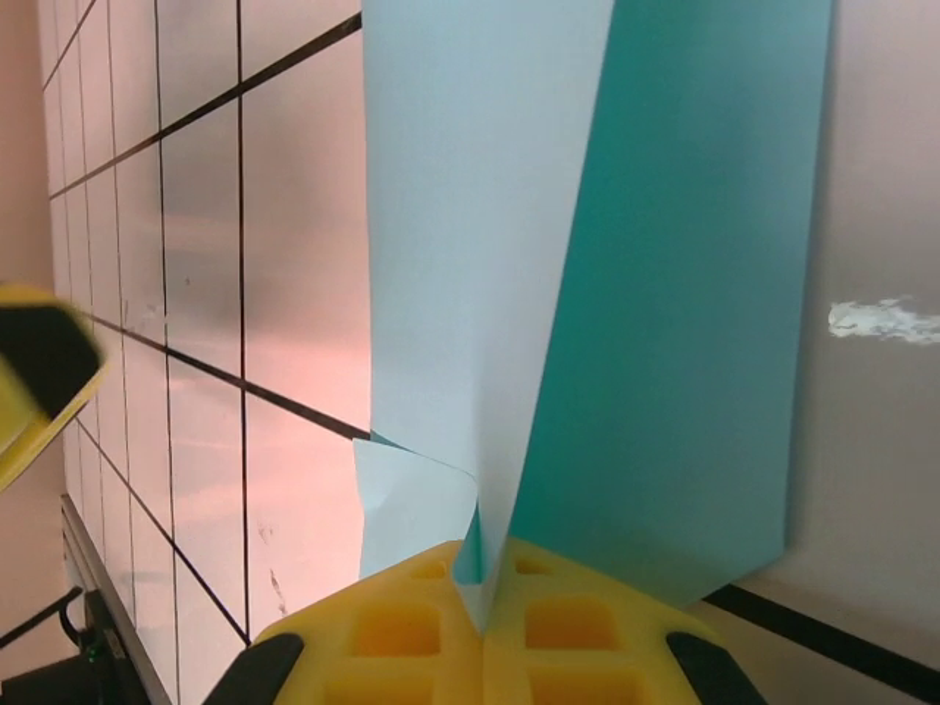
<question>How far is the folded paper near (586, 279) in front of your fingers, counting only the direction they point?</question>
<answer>16 mm.</answer>
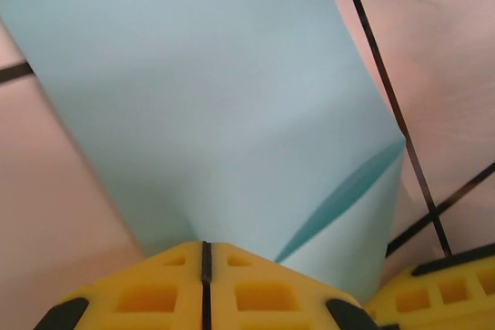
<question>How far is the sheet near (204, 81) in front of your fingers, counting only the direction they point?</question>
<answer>36 mm.</answer>
